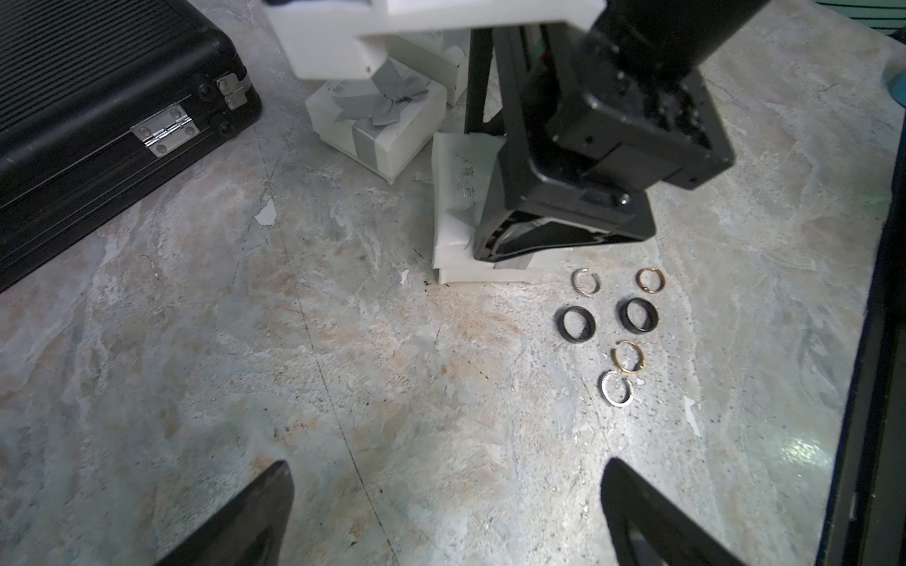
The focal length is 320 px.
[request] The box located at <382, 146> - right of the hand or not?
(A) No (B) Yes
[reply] (A)
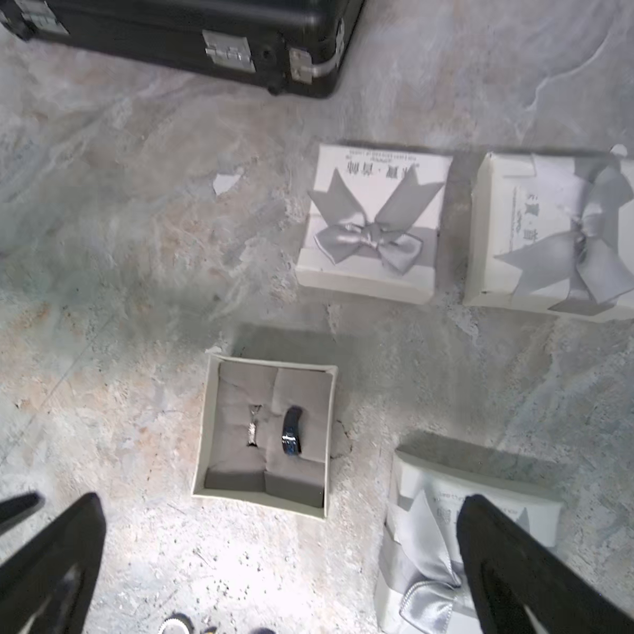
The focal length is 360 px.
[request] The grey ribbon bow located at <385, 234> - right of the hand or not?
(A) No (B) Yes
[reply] (B)
